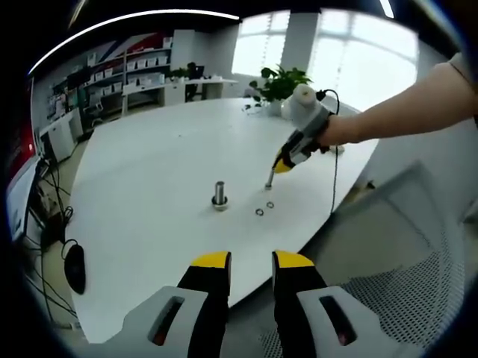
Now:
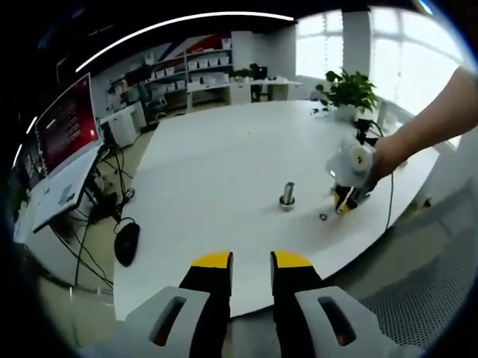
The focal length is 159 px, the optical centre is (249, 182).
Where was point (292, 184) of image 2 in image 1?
[222, 183]
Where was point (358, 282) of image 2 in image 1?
hidden
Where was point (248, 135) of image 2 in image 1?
[178, 136]
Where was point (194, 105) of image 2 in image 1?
[129, 108]
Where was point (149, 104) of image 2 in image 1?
[86, 109]
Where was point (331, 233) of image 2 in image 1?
[271, 227]
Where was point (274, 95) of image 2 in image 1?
[208, 94]
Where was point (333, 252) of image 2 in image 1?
[276, 245]
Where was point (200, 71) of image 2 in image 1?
[138, 72]
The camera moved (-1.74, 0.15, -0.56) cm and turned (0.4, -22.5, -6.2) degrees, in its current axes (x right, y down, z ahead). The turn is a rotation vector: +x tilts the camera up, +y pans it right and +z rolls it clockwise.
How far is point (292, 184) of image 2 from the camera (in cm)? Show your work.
Match in image 1: (222, 183)
Lens distortion: small
Without the rotation = (222, 183) rotated by (-0.4, 22.5, 6.2) degrees = (285, 185)
Disparity in x = 285 − 292 = -7 px, too small to triangulate
Depth by eye ≈ 31.4 cm
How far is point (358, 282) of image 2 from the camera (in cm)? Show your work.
Match in image 1: hidden, so can't triangulate
Depth by eye ≈ 20.2 cm
